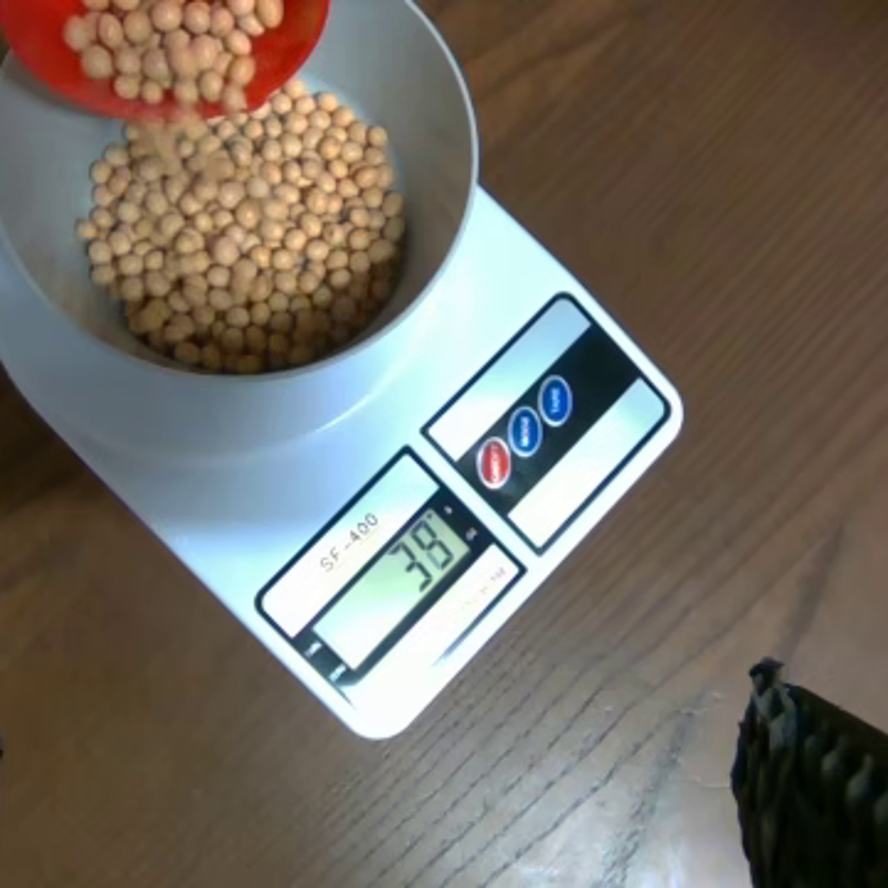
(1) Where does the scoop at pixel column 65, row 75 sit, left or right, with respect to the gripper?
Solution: For the scoop at pixel column 65, row 75, it's left.
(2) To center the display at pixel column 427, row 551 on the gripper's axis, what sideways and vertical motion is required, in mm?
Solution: It's 18 mm right and 67 mm down in the gripper's frame.
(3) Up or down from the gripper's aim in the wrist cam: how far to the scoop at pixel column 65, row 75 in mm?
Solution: Go 68 mm up.
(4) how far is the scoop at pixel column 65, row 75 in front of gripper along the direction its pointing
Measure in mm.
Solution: Around 122 mm forward.
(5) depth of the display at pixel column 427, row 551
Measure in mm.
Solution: Its depth is about 249 mm.
